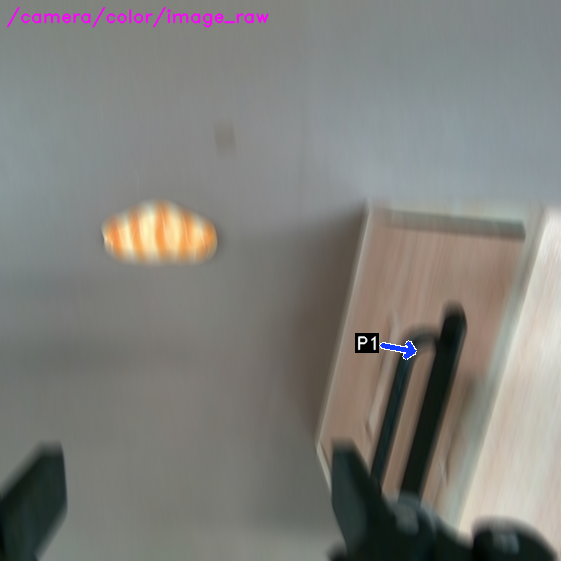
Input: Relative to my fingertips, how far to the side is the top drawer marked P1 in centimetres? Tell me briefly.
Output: 14.7 cm right.
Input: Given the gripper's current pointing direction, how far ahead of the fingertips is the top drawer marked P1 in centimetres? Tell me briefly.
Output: Roughly 16.4 cm ahead of the tips.
